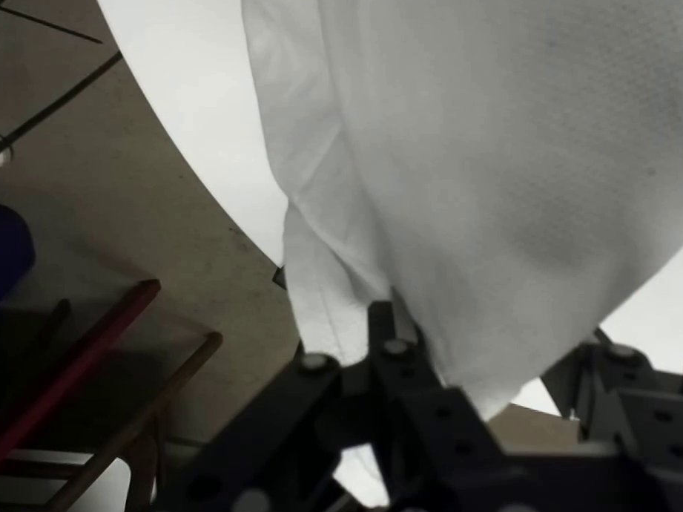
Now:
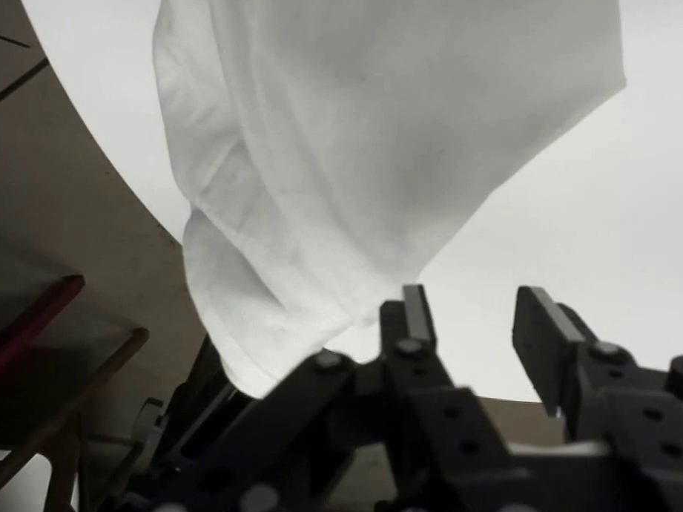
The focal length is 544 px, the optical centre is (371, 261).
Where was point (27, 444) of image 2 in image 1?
[107, 447]
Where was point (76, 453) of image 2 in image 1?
[153, 457]
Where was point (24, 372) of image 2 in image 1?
[104, 374]
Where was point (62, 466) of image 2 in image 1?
[140, 469]
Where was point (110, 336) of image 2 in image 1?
[184, 340]
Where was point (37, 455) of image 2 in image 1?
[117, 459]
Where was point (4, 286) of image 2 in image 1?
[86, 291]
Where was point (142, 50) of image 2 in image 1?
[220, 30]
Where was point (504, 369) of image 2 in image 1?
hidden
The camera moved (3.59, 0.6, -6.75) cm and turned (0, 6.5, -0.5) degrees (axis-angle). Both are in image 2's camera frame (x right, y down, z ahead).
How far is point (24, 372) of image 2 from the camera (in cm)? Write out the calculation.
In image 1: (104, 374)
Lens distortion: small
Without the rotation = (104, 374) rotated by (0, -6.5, 0.5) degrees = (21, 379)
Shift in y = 379 - 372 = 7 px, too small to triangulate
Depth ≈ 178.5 cm
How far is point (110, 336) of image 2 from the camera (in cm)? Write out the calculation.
In image 1: (184, 340)
Lens distortion: small
Without the rotation = (184, 340) rotated by (0, -6.5, 0.5) degrees = (111, 342)
Shift in y = 342 - 336 = 6 px, too small to triangulate
Depth ≈ 168.5 cm
